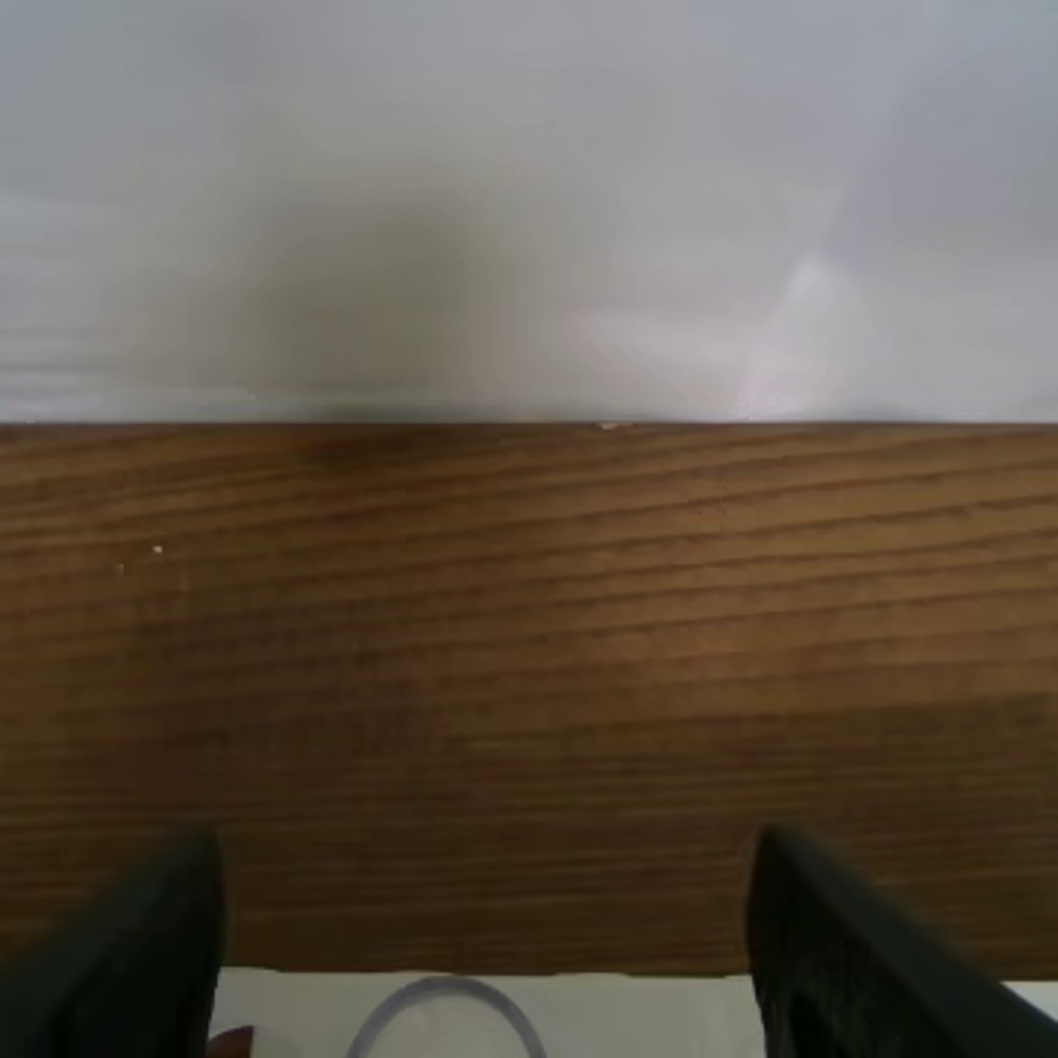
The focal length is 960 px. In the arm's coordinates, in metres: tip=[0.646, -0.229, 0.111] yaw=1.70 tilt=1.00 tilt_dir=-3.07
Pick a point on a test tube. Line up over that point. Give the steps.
Test tube: pixel (442, 988)
Where the gripper would land: (461, 982)
Offset right in the picture ≈ -0.003 m
Offset up in the picture ≈ -0.002 m
Picture right, in the arm's axes = (cos(yaw), sin(yaw)) = (cos(1.70), sin(1.70)) = (-0.129, 0.992)
Picture up, in the arm's axes = (-sin(yaw), cos(yaw)) = (-0.992, -0.129)
Move = offset right × picture right + offset up × picture up = -0.003 × (-0.129, 0.992) + (-0.002) × (-0.992, -0.129) = (0.002, -0.003) m
New position = tip + move = (0.646, -0.229) + (0.002, -0.003) = (0.648, -0.232) m
Length of the move = √(0.002² + (-0.003)²) = 0.004 m
Lined up to begin with (within 0.02 m)? 0.004 < 0.02, so yes
